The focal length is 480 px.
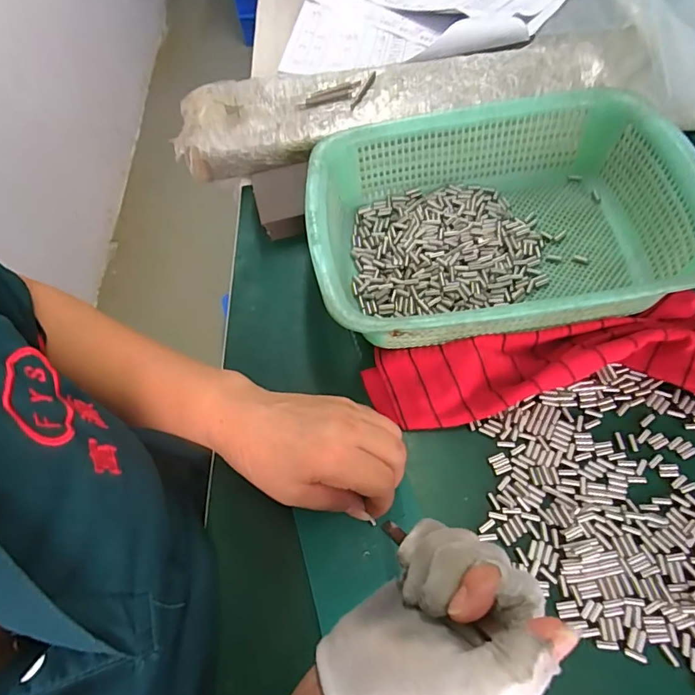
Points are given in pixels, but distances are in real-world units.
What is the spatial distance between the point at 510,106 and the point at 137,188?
5.002 ft

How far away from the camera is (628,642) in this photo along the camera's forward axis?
289mm

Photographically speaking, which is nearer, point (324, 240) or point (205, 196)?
point (324, 240)

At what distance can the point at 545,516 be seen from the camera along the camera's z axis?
1.087ft

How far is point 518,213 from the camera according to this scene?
18.26 inches

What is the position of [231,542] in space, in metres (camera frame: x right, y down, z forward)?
(-0.085, 0.144, 0.339)

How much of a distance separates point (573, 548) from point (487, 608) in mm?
138

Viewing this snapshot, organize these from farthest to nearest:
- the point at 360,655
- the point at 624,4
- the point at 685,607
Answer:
the point at 624,4 → the point at 685,607 → the point at 360,655

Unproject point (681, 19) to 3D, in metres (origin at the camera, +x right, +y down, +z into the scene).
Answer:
(0.390, -0.380, 0.583)

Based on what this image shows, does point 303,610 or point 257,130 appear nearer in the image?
point 303,610

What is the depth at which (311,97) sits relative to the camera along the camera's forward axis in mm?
523

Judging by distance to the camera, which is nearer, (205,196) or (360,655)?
(360,655)

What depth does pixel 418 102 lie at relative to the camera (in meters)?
0.517

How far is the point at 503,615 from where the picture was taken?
215 mm

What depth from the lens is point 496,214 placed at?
46.1cm

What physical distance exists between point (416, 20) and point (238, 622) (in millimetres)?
703

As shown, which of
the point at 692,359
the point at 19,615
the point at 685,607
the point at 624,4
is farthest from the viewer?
the point at 624,4

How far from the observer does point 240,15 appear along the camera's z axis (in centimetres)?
187.0

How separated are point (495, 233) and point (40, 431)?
39.3 centimetres

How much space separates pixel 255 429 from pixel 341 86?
39.8 centimetres

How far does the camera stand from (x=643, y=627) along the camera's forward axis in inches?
11.53

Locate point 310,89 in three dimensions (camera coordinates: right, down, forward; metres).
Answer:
(-0.040, -0.274, 0.531)

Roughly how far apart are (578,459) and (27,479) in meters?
0.343
